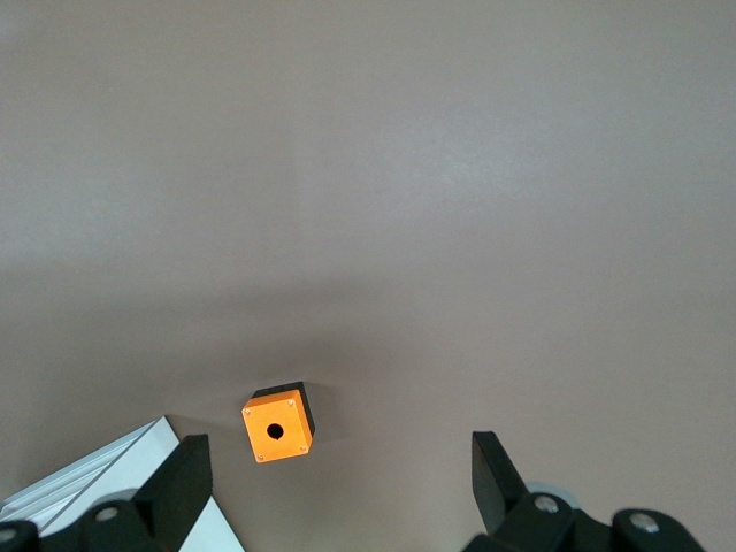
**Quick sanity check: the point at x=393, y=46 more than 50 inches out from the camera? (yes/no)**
no

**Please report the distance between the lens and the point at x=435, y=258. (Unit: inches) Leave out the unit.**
23.7

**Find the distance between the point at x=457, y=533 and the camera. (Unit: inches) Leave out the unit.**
25.9

